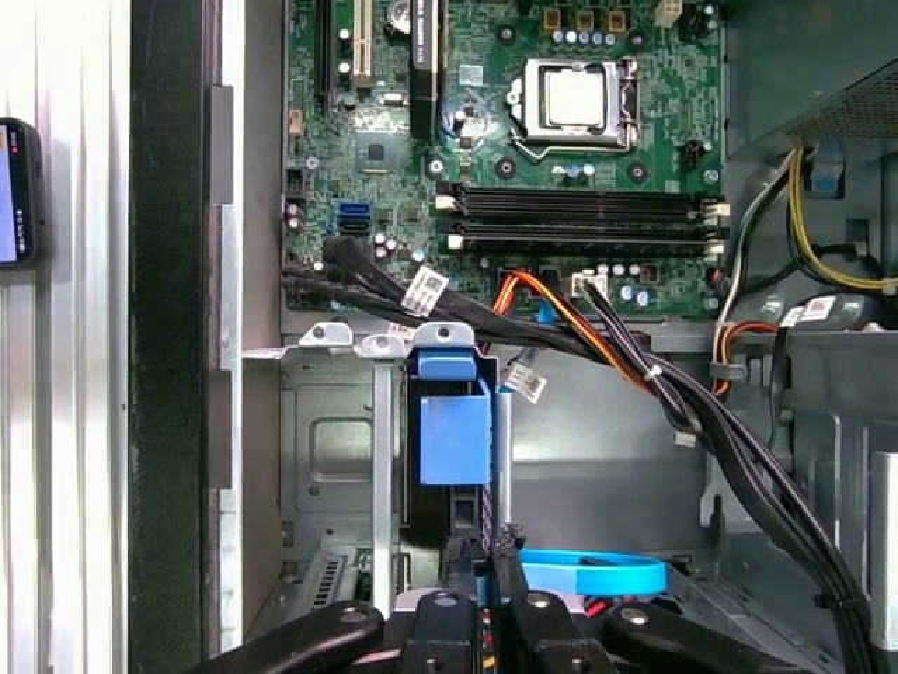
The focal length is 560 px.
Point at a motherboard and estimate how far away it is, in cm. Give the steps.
Location: (484, 139)
Opposite edges: (285, 159), (721, 159)
Size in pixels = 721 − 285 = 436 px
Real size ≈ 24.4 cm
Distance = focal length × real size ÷ size in pixels = 560 × 24.4 ÷ 436 = 31.3 cm
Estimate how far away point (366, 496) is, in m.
0.31
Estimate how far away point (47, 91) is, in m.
0.30
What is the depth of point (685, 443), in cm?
32.7
